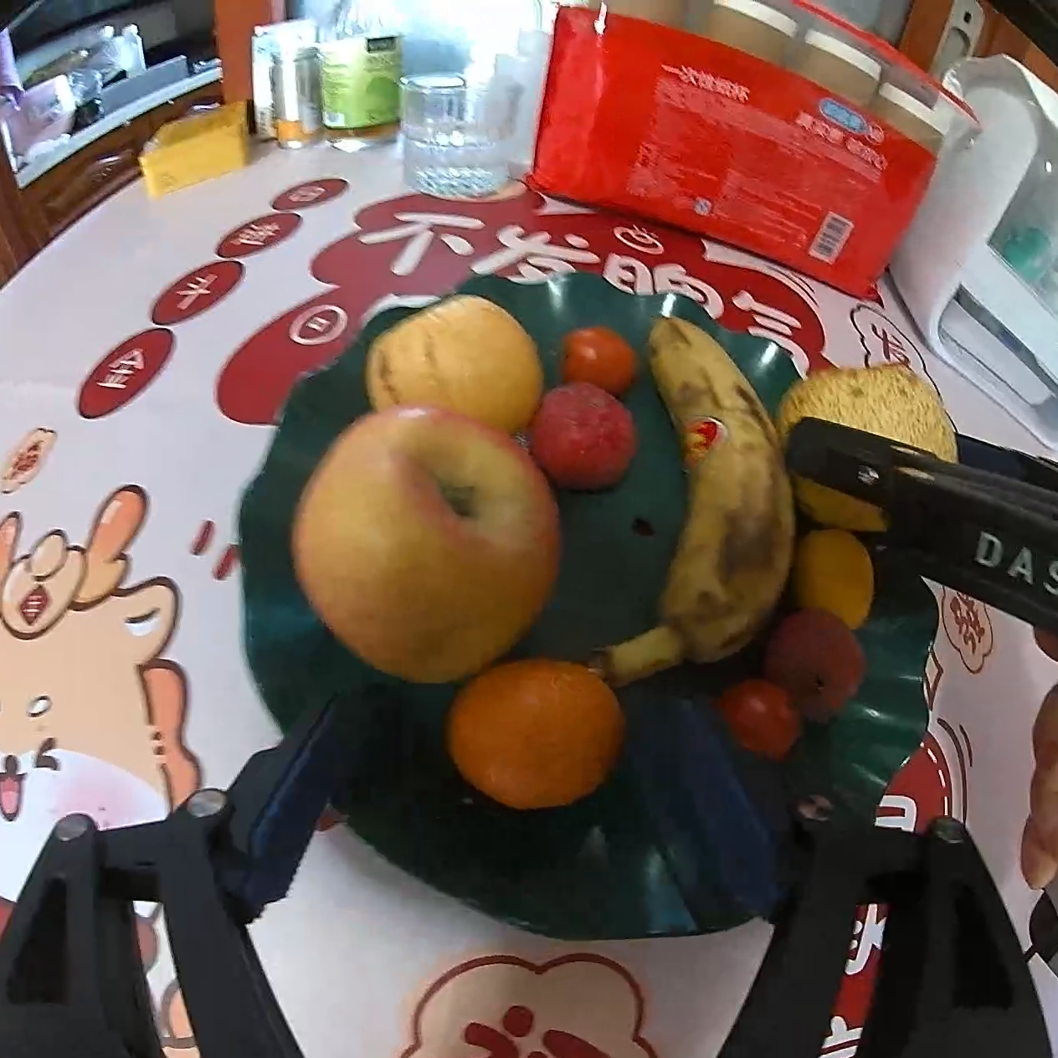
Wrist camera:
Estimate the apple at [426, 523]'s real width, not how big it looks in the image. I need it in centimetres. Answer in a sentence.
=> A gripper closing on the apple at [426, 523] needs an opening of about 5.9 centimetres.
Compute the norm of the vector from the dark green plate at [589, 870] to the apple at [426, 523]. I need it in centimetres. Answer in a sentence.
=> distance from the dark green plate at [589, 870] to the apple at [426, 523] is roughly 9.1 centimetres
